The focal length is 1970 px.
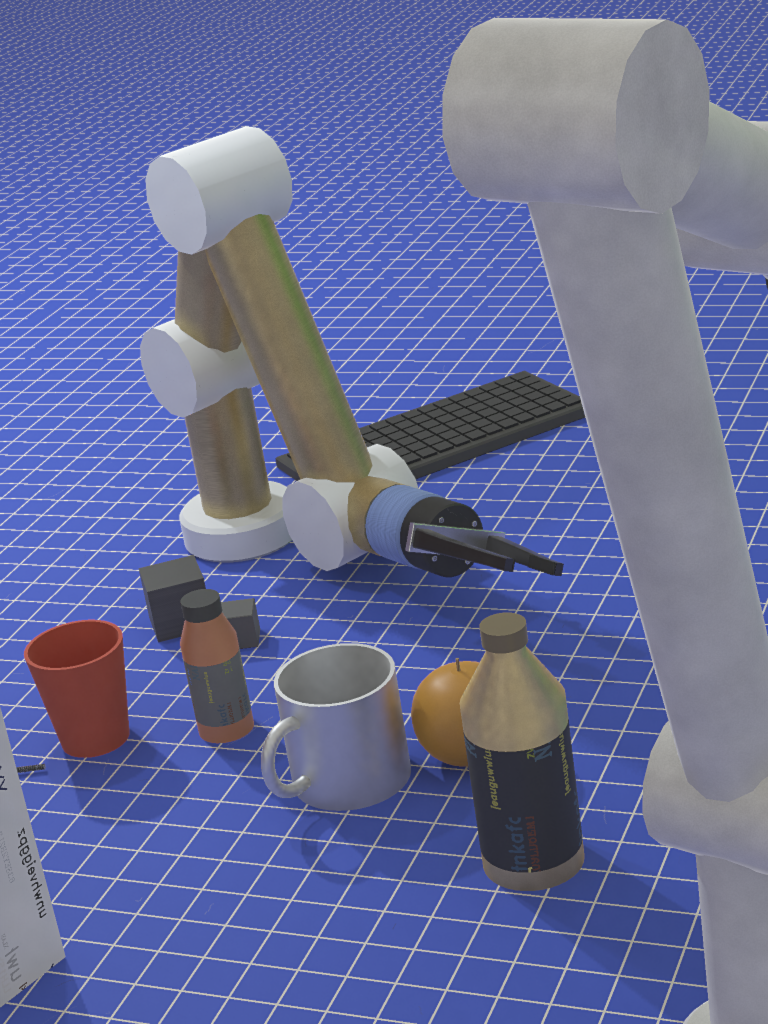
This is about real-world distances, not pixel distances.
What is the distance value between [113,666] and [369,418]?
0.635m

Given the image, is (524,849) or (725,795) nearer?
(725,795)

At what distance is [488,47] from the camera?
2.570 feet

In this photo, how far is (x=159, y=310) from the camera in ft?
8.173

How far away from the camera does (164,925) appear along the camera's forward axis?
1.326 metres

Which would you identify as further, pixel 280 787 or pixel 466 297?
pixel 466 297

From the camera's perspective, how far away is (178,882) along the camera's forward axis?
1.368 metres

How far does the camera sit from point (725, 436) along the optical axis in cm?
190.7

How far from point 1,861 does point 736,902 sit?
482mm

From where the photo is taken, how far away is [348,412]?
1711 mm

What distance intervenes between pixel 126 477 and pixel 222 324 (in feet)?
1.161

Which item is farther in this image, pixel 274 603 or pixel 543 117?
pixel 274 603

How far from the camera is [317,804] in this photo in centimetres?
142.5

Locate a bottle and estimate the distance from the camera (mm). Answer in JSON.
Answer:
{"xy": [214, 669], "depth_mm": 1499}

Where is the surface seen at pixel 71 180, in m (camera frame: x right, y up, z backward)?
(-0.497, 0.527, -3.134)

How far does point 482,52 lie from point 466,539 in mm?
861

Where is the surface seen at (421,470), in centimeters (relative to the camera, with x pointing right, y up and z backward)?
(3.6, 4.0, -191.6)

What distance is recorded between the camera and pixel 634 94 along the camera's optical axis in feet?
2.461
